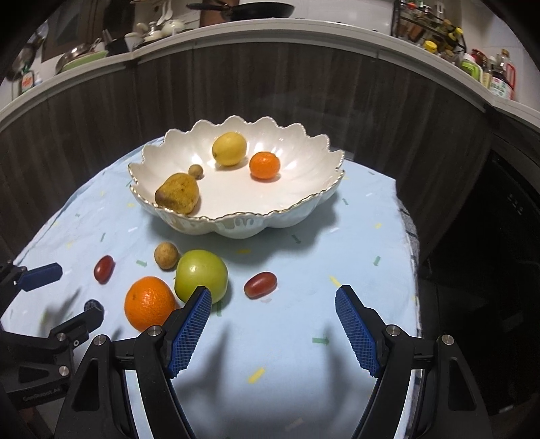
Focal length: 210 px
How wide does the red cherry tomato at 263,282 measure?
(A) 82 mm (B) 40 mm (C) 19 mm
C
What's the distance from my viewpoint to the green apple?
(A) 79 mm (B) 147 mm
B
Quick one: the red cherry tomato at 263,282 or the white scalloped bowl, which is farther out from the camera?
(A) the white scalloped bowl (B) the red cherry tomato
A
Judging from the image, how far is the red cherry tomato at 263,282 from the green apple at 199,267?
(A) 31 mm (B) 57 mm (C) 9 mm (D) 17 mm
B
What is the longest measurement of the red cherry tomato at 263,282?
(A) 82 mm (B) 50 mm (C) 31 mm
C
How far back from the lens is the small brown round fruit at 165,253?
(A) 537 mm (B) 311 mm (C) 180 mm
C
